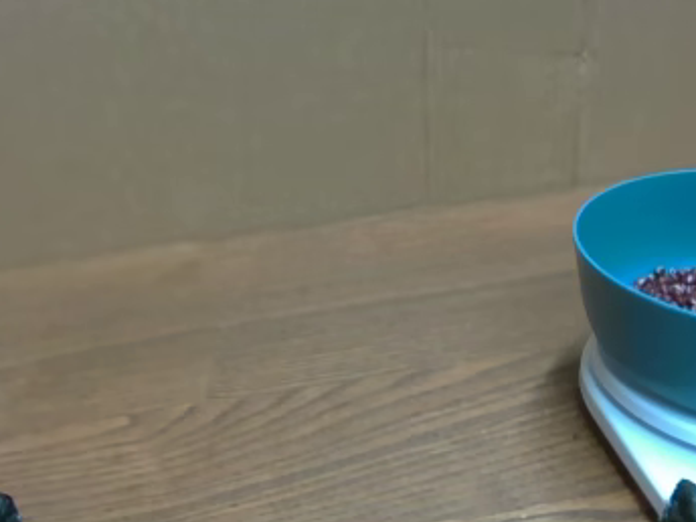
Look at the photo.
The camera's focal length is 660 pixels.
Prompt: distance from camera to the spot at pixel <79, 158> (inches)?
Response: 22.5 in

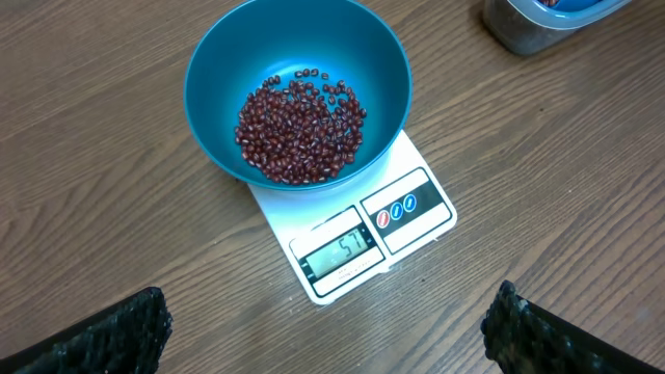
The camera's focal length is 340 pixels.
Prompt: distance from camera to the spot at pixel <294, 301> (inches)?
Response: 11.8 in

